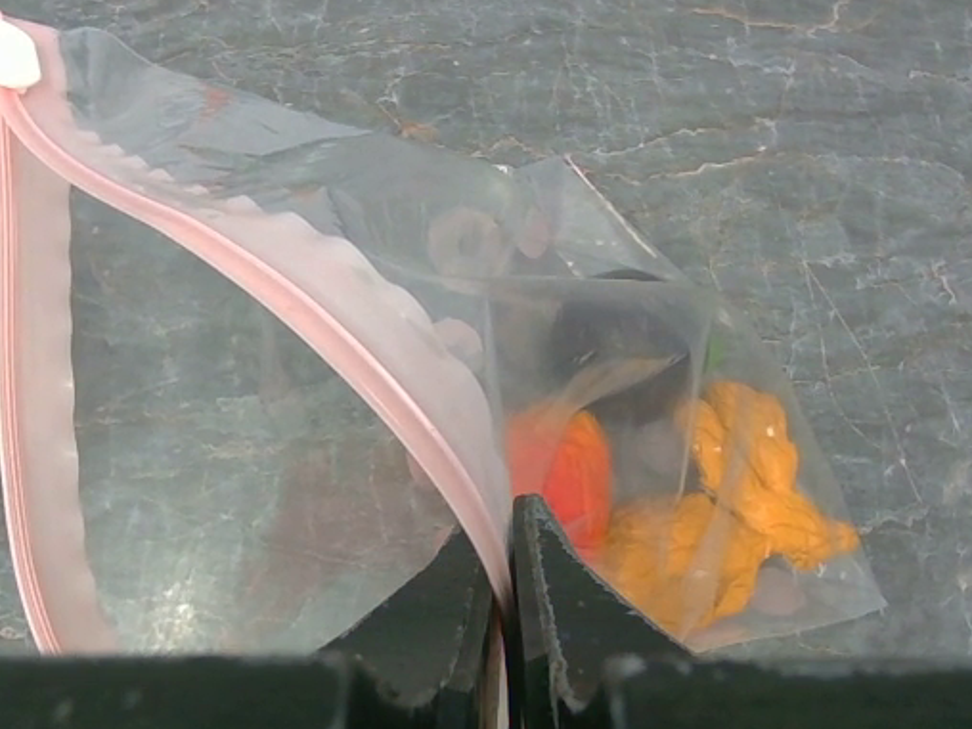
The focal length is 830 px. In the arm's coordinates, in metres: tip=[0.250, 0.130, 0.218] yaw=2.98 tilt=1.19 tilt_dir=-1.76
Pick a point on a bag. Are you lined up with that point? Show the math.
Bag: at (178, 421)
Where the gripper would land if lowered vertically: (480, 604)
Offset right in the image ~ -0.133 m
Offset up in the image ~ 0.077 m
Image right, in the arm's axes = (cos(yaw), sin(yaw)) = (cos(2.98), sin(2.98)) = (-0.987, 0.161)
Image up, in the arm's axes = (-sin(yaw), cos(yaw)) = (-0.161, -0.987)
Move = offset right * image right + offset up * image up = -0.133 * (-0.987, 0.161) + 0.077 * (-0.161, -0.987) = (0.119, -0.097) m
Target = tip + move = (0.250, 0.130) + (0.119, -0.097) = (0.369, 0.033) m
Length of the move = sqrt(0.119**2 + (-0.097)**2) = 0.154 m
Lined up (within 0.02 m)? 0.154 >= 0.02, so no
